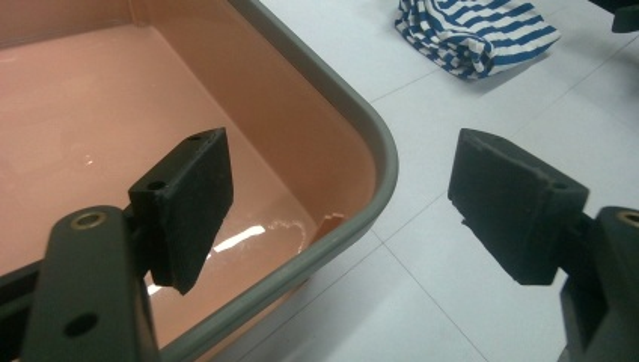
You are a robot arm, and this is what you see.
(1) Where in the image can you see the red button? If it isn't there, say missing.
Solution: missing
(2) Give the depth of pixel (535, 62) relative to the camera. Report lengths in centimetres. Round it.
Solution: 36
